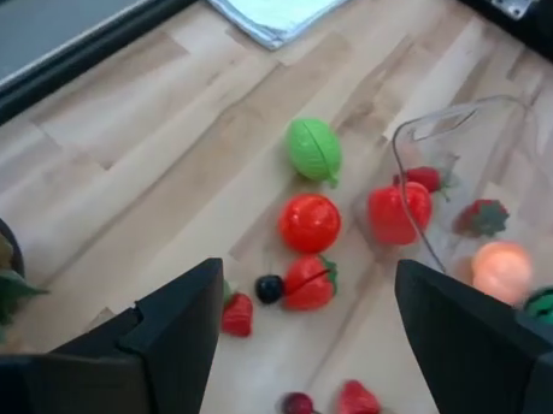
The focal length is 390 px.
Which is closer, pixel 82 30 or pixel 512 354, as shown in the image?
pixel 512 354

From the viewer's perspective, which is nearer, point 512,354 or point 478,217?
point 512,354

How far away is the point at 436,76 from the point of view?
507mm

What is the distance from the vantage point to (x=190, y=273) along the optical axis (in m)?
0.093

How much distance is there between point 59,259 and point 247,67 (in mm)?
275

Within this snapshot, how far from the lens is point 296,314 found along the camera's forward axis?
33.4 cm

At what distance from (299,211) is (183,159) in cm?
12.5

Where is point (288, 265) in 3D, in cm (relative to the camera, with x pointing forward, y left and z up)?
(35.1, -1.1, -5.2)

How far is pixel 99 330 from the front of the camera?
0.214 feet

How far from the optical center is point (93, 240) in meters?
0.322

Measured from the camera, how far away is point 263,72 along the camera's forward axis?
0.441m

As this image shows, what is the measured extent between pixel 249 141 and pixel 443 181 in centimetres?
22.0

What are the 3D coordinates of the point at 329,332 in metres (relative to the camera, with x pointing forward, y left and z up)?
(0.334, -0.045, -0.108)

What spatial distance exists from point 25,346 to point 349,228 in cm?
28.5

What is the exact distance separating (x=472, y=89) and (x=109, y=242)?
477 mm

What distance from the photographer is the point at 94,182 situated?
0.342 m

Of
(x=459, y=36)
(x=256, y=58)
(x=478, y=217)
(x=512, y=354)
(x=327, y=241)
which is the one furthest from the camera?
(x=459, y=36)

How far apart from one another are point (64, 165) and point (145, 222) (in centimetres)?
8.9

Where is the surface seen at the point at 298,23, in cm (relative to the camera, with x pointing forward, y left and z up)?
(47.3, -2.6, 22.3)

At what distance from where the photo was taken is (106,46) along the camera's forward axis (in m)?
0.395

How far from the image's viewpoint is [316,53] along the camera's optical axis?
18.64 inches

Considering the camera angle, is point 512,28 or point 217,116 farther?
point 512,28

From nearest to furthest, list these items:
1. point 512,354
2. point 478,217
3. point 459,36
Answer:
point 512,354
point 478,217
point 459,36
